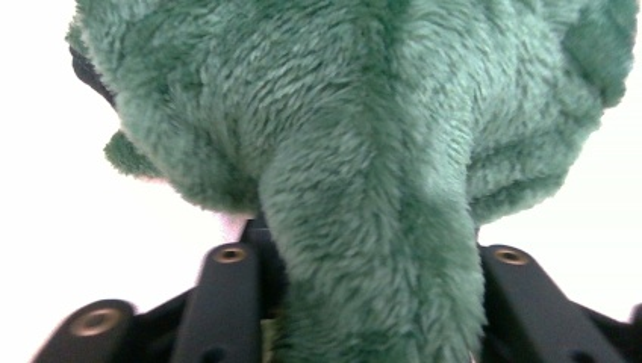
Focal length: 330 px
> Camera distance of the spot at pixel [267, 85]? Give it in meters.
~0.074 meters
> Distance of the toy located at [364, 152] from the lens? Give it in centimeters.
~7.0 centimeters
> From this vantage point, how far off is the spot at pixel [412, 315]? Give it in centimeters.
~6.2 centimeters
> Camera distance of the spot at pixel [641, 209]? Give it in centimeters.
~12.9 centimeters
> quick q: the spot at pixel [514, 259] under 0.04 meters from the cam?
No
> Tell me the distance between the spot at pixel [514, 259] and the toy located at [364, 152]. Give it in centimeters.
~4.3 centimeters
